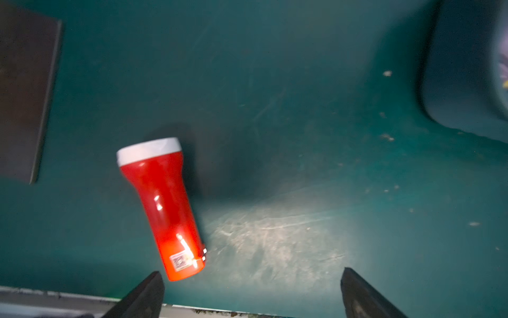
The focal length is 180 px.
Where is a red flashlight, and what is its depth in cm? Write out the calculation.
Pixel: (150, 161)
Endpoints: (146, 142), (179, 279)
Size in pixels = sqrt((179 - 146)**2 + (279 - 142)**2) = 141 px
Actual size ~ 11.3 cm
Depth = focal length * actual size / size in pixels = 180 * 11.3 / 141 = 14.4 cm
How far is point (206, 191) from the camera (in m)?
0.183
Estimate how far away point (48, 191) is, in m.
0.176
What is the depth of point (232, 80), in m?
0.176
